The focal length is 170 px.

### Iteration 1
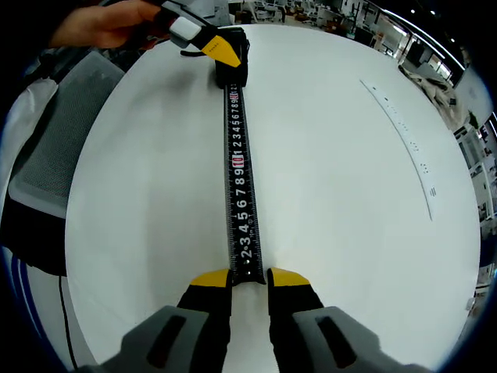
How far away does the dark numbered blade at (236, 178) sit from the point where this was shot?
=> approximately 143 millimetres
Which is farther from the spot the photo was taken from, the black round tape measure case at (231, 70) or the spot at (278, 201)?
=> the black round tape measure case at (231, 70)
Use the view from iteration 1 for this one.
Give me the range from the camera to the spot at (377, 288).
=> approximately 107 millimetres

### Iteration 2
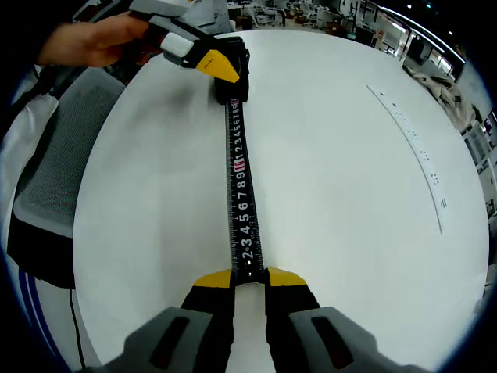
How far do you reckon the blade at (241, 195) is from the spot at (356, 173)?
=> approximately 124 millimetres
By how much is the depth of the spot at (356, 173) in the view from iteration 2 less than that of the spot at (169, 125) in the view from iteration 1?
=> 35 millimetres
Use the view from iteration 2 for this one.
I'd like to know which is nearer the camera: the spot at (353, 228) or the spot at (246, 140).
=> the spot at (353, 228)
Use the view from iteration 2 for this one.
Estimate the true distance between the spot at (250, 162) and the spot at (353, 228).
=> approximately 119 millimetres
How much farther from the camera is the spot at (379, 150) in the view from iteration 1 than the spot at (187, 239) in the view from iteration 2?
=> 26 millimetres
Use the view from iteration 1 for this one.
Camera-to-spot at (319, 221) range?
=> approximately 137 millimetres
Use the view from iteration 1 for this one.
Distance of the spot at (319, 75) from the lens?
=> approximately 226 millimetres
